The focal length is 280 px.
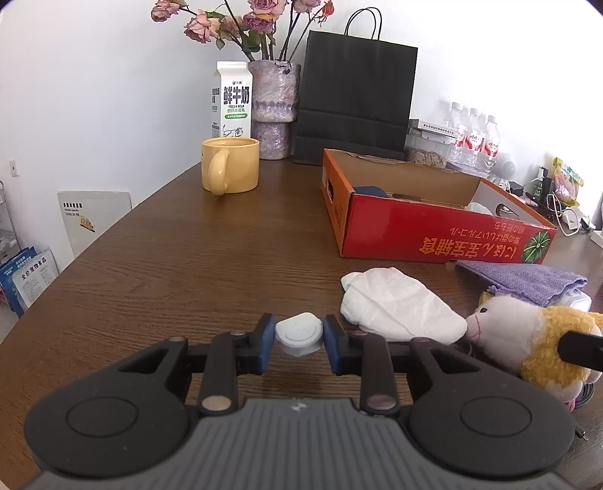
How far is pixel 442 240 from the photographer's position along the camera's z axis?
27.9 cm

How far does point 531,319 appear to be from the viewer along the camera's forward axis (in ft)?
0.460

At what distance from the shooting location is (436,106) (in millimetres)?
631

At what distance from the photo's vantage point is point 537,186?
2.173 ft

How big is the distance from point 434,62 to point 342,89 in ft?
1.003

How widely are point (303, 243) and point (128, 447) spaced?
281 mm

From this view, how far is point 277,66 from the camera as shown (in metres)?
0.517

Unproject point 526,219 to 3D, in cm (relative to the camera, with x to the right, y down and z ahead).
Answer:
(36.5, -5.2, 34.3)

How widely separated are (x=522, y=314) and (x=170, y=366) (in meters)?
0.209

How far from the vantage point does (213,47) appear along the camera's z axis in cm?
58.5

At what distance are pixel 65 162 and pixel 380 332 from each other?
1.186 meters

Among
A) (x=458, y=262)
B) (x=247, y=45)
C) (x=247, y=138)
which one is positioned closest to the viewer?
(x=458, y=262)

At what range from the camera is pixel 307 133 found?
0.606 metres

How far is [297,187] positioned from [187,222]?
212 millimetres

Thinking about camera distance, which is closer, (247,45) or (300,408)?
(300,408)

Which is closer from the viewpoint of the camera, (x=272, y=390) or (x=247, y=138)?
(x=272, y=390)

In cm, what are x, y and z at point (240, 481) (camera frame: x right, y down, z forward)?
(-1.0, 4.0, 3.6)

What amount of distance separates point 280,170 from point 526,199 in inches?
30.42

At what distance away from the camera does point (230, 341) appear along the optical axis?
0.300 ft

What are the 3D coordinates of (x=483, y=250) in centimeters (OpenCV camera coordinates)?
(22.2, -0.2, 28.9)

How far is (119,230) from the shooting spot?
302mm

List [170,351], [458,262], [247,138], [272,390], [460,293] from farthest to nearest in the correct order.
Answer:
[247,138] > [458,262] > [460,293] > [272,390] > [170,351]
